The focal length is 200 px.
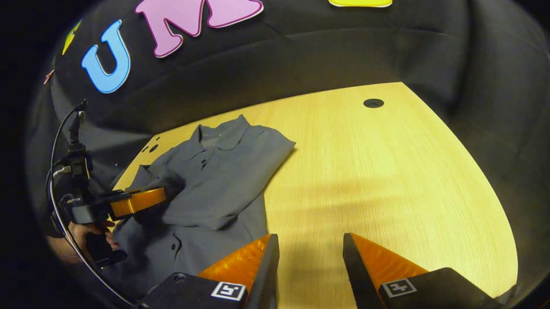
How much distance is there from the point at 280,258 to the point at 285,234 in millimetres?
40

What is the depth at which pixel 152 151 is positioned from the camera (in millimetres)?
698

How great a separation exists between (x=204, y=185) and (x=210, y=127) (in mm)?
335

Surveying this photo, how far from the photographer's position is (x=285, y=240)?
236mm

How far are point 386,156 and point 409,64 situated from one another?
1.347ft

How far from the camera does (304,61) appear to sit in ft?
1.56

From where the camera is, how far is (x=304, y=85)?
55.4 cm

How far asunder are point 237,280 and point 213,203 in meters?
0.22

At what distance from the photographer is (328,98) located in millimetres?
522

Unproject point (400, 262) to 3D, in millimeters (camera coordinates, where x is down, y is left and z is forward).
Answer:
(74, -71, 77)

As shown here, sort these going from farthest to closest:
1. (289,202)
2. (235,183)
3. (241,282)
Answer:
1. (235,183)
2. (289,202)
3. (241,282)

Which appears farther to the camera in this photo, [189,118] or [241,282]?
[189,118]

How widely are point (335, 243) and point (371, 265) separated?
13.6cm

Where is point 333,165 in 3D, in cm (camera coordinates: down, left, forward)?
(2.1, -9.9, 31.5)

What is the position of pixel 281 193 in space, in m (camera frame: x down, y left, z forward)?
(0.072, -0.010, 0.307)

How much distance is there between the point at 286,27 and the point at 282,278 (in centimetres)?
57.2

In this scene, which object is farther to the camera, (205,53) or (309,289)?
(205,53)

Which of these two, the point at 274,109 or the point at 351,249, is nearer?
the point at 351,249

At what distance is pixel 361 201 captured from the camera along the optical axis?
0.24 meters

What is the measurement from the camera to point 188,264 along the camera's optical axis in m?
0.23

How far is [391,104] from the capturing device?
1.320ft

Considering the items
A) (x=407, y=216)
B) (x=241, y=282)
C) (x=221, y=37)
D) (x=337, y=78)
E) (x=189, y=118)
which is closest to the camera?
(x=241, y=282)

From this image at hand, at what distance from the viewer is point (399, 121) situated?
0.34 metres
